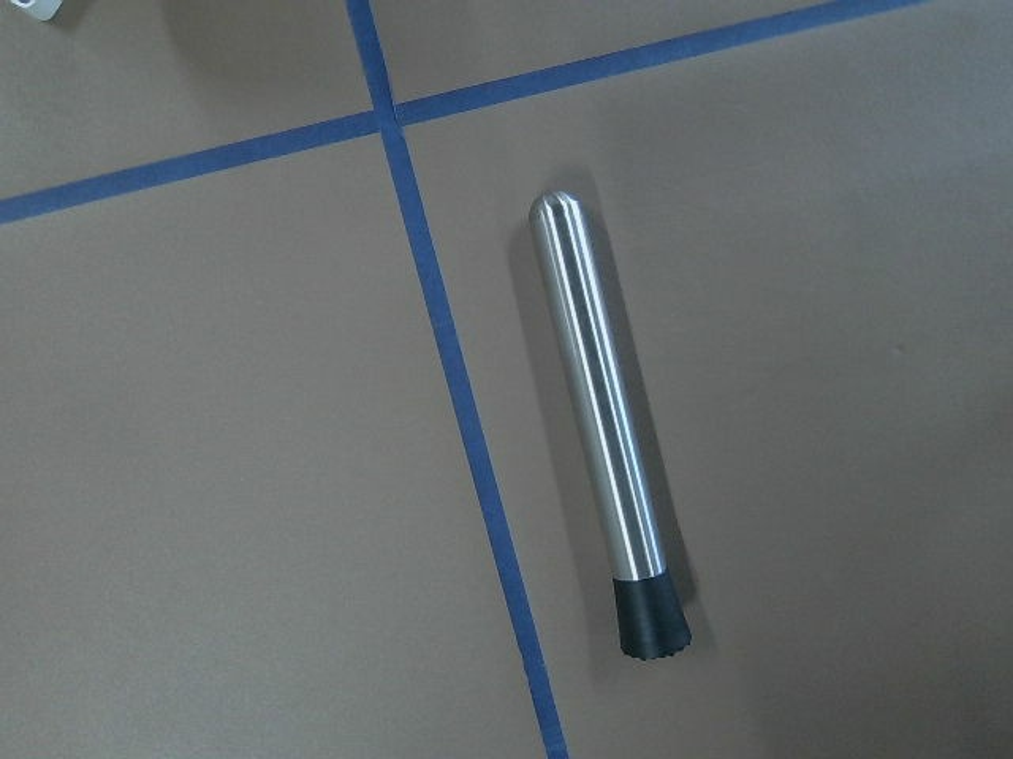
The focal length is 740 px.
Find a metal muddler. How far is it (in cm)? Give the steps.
Pixel: (652, 623)
Edge pixels: (559, 192), (659, 656)
Size in pixels = sqrt((659 - 559)**2 + (656 - 192)**2) = 475 px
True size ~ 20.6 cm
Distance = focal length * true size / size in pixels = 740 * 20.6 / 475 = 32.1 cm
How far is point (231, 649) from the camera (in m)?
0.333
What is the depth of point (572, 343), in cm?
32.2
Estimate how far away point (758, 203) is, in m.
0.339
